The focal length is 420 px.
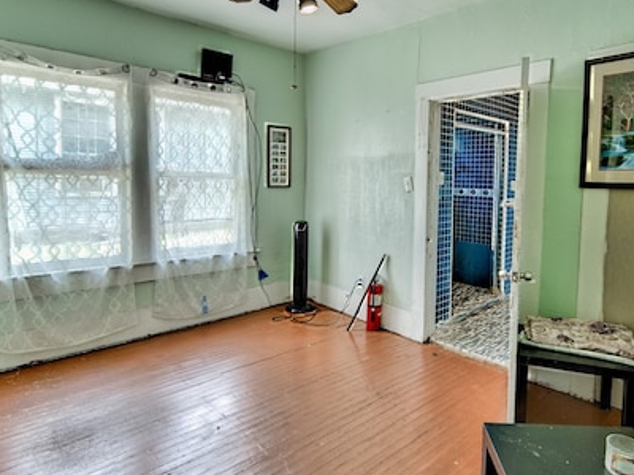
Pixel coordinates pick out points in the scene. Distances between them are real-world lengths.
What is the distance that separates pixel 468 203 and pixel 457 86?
2225mm

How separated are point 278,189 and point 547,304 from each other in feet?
9.32

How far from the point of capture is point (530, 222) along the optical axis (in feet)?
8.41

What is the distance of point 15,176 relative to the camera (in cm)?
301

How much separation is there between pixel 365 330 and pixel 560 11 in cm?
288

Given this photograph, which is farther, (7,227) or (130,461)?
(7,227)

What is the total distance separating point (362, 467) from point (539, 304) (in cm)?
153

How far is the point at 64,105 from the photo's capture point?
3.14m

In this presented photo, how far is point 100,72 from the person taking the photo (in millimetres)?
3255

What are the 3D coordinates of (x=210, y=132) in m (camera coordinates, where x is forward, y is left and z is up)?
(3.87, 0.93, 0.95)

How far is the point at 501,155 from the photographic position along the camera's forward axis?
478cm

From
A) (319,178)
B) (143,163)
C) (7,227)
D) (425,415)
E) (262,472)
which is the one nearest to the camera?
(262,472)

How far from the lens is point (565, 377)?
8.35 feet

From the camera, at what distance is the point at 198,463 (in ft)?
6.88

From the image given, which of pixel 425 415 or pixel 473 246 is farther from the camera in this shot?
pixel 473 246

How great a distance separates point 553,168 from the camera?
2486 millimetres

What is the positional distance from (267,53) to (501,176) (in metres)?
3.00

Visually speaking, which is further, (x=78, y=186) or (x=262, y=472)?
(x=78, y=186)

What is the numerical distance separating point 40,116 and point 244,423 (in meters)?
2.45

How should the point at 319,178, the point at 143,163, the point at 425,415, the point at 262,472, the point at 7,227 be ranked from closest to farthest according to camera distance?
the point at 262,472
the point at 425,415
the point at 7,227
the point at 143,163
the point at 319,178

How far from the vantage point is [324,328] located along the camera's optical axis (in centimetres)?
392

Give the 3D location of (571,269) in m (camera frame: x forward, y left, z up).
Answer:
(2.45, -1.59, -0.20)

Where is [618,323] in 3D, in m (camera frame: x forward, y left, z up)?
(2.25, -1.76, -0.50)
